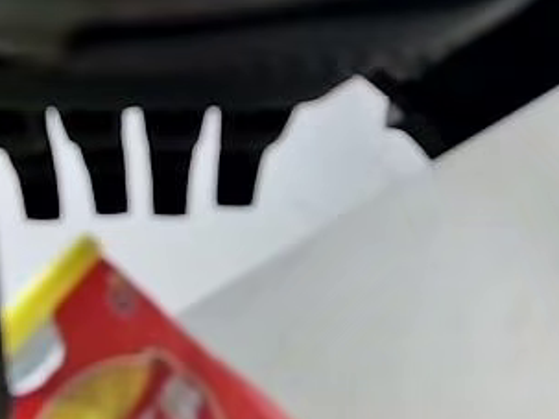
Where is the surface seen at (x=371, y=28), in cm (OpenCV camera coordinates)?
(0.9, -1.9, 6.5)

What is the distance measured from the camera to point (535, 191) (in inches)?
16.61

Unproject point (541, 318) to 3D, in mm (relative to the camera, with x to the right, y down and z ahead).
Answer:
(133, 58, 326)

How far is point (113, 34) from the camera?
2.38 inches

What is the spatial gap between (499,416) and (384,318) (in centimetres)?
16.0

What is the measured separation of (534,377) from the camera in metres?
0.30

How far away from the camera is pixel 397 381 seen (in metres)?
0.38

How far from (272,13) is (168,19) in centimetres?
1.1

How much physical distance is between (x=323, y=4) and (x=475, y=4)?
0.01m

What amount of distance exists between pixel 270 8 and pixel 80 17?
0.066 feet

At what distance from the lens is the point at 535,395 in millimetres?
288

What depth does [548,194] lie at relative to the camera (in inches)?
15.96

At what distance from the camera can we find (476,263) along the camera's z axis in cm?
41.3

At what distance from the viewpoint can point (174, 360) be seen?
5.37 inches

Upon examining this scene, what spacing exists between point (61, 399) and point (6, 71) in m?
0.08

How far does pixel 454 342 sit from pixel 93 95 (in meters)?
0.34

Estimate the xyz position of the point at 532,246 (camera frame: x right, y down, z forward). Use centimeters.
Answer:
(14.9, 2.3, 37.8)

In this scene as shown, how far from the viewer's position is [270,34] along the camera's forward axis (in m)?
0.07
